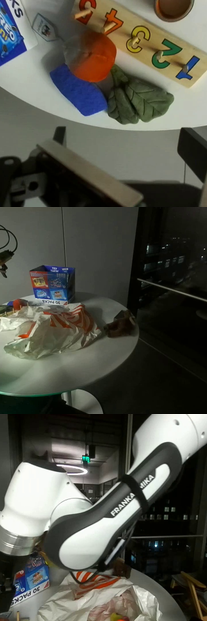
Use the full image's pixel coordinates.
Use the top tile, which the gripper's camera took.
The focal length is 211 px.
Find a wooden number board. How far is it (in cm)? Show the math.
Position in the image: (146, 49)
Endpoints: (131, 56), (149, 22)
Size in the image = √((149 - 131)² + (56 - 22)²) = 38 px
Real size ≈ 5.5 cm
Depth = focal length · real size / size in the image = 211 · 5.5 / 38 = 30.5 cm
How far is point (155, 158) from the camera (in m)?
0.808
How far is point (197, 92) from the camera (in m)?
0.333
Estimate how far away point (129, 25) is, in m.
0.303
